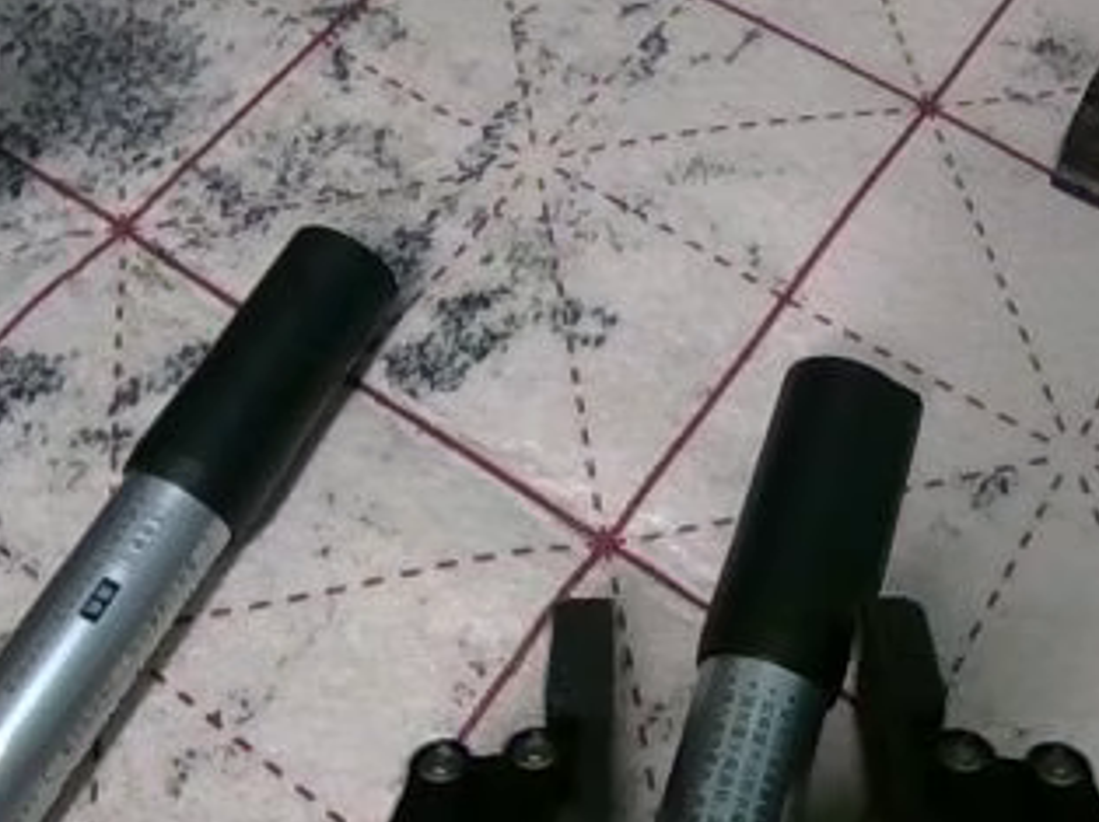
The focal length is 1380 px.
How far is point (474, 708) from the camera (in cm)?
18.0
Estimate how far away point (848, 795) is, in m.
0.17
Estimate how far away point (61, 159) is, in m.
0.24
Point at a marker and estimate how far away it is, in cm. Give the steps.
Location: (218, 456)
Endpoints: (18, 630), (118, 701)
Span in the image = sqrt((118 - 18)**2 + (701 - 630)**2) = 123 px
Real span ~ 1.5 cm
Distance from the camera = focal length * real span / span in the image = 1380 * 1.5 / 123 = 16.8 cm
